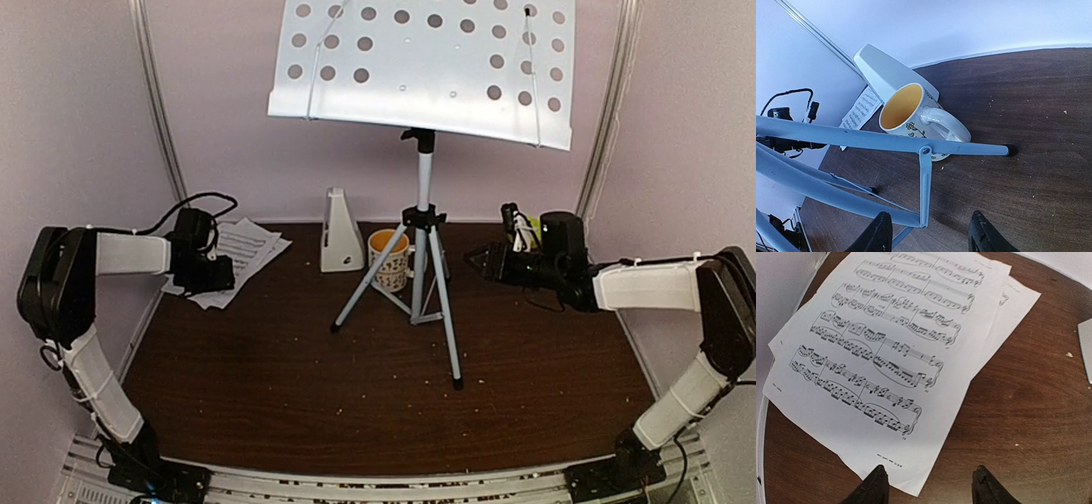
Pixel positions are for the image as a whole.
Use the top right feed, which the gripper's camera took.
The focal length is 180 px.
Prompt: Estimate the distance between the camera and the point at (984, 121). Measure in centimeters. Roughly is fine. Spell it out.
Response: thirty centimetres

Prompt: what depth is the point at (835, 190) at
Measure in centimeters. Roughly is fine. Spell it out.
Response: fifteen centimetres

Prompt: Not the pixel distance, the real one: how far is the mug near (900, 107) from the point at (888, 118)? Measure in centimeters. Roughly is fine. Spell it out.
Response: three centimetres

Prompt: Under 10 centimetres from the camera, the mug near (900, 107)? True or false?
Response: false

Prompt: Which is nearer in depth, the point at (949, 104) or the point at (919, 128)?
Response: the point at (919, 128)

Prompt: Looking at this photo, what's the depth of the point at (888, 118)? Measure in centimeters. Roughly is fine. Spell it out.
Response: twenty-eight centimetres

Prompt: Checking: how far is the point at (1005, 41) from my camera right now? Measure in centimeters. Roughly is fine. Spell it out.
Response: thirty-six centimetres

